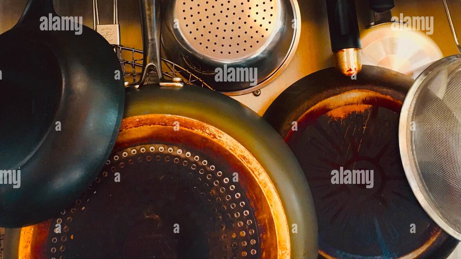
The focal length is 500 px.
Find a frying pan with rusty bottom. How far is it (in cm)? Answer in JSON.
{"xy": [356, 145], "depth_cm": 62.1}
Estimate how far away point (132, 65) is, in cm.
61.6
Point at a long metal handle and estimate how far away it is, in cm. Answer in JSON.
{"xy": [149, 7], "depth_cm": 57.7}
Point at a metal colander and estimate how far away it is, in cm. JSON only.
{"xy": [231, 20], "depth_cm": 60.1}
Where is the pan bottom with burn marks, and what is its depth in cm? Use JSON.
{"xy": [156, 216], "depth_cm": 54.7}
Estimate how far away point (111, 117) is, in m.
0.52
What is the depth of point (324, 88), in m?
0.63
